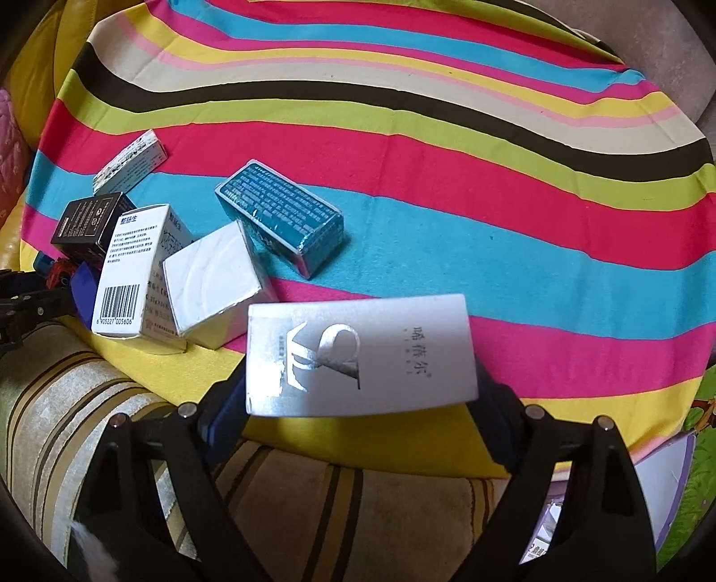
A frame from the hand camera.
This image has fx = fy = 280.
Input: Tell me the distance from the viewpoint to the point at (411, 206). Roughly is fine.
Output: Roughly 16 centimetres from the viewpoint.
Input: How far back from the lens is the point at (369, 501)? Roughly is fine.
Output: 8 centimetres from the camera.
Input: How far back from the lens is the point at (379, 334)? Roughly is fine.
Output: 9 centimetres or so.
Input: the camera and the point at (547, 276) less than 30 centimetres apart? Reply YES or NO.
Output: YES
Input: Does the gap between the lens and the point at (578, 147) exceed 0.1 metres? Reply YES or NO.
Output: YES
